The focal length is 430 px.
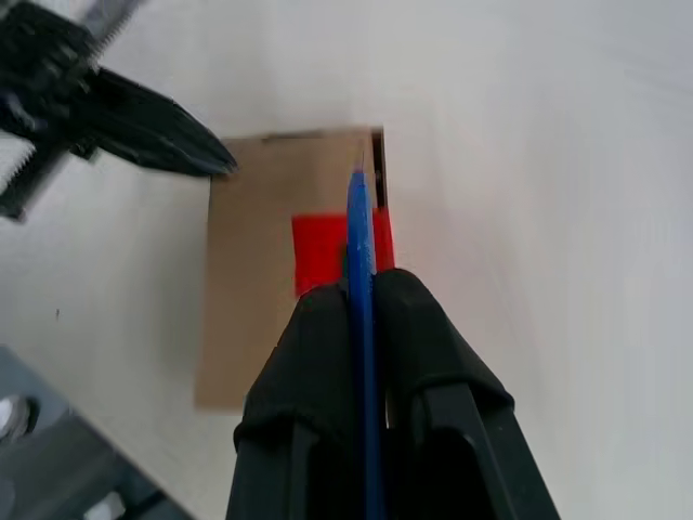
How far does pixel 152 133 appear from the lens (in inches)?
7.12

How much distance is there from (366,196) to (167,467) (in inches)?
8.99

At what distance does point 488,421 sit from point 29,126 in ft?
0.664

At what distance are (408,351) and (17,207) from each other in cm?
19.6

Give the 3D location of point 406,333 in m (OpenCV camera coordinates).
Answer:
(0.010, 0.012, 0.067)

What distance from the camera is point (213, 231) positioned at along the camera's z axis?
217mm

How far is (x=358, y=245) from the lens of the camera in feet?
0.292

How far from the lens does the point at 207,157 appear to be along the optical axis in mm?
189

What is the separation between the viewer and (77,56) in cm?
17.2

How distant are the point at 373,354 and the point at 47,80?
0.175 meters

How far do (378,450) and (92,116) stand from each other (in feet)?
0.601

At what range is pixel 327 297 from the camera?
0.080m

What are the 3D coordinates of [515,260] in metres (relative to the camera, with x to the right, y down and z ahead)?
(0.109, 0.003, 0.263)

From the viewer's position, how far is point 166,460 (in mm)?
252

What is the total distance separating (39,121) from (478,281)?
0.777 ft

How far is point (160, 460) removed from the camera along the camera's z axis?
0.830ft

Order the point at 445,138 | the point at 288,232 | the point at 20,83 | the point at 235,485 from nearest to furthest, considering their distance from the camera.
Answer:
the point at 235,485, the point at 20,83, the point at 288,232, the point at 445,138

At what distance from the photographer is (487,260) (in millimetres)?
266

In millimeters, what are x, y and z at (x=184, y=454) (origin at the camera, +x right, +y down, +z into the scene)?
(-94, 119, 252)

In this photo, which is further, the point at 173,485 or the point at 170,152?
the point at 173,485

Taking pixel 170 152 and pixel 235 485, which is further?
pixel 170 152

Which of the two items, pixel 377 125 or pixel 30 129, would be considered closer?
pixel 30 129

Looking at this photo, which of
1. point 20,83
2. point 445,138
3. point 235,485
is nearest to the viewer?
point 235,485
